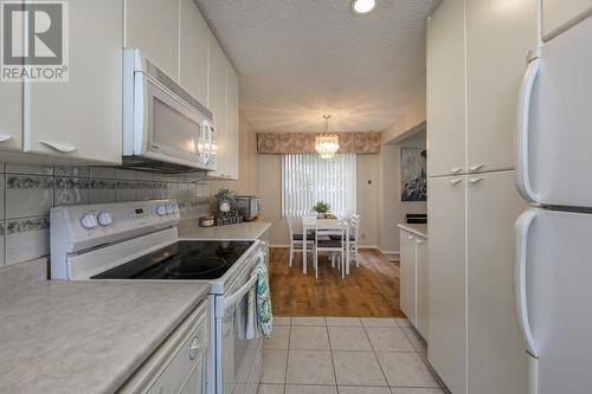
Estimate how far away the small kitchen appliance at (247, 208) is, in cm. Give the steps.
Edge pixels: (234, 206), (260, 206)
Actual size ≈ 29.4 cm
Size in pixels = 260 - 234 = 26 px
Focal length ≈ 270 px
Distance = focal length * actual size / size in pixels = 270 * 29.4 / 26 = 305.3 cm
